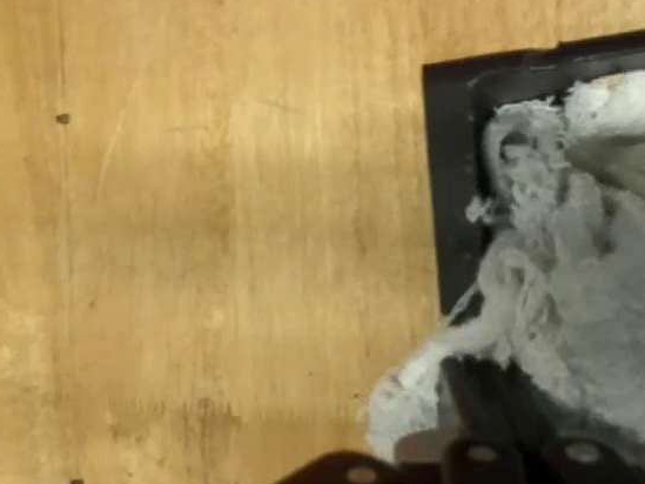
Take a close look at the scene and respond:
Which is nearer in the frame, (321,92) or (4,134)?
(321,92)

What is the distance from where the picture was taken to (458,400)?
0.146 m

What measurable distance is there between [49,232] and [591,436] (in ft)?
0.905

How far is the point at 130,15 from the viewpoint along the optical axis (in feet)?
1.175

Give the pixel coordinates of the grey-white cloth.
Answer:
(629, 271)

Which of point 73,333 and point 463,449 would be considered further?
point 73,333

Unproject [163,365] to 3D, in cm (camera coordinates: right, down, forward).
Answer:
(-6.6, 5.1, 35.4)

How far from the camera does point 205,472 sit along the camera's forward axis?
349 mm

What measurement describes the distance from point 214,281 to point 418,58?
4.66 inches

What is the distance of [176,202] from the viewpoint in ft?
1.157

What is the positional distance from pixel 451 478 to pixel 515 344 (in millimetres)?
47

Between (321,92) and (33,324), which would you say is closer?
(321,92)

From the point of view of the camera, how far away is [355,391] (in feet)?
1.096

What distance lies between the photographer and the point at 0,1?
37.3 cm

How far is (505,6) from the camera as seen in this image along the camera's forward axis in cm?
32.2

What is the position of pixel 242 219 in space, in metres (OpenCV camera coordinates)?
(-0.032, -0.009, 0.346)

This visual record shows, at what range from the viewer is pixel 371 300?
1.092 ft

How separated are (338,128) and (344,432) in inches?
4.68
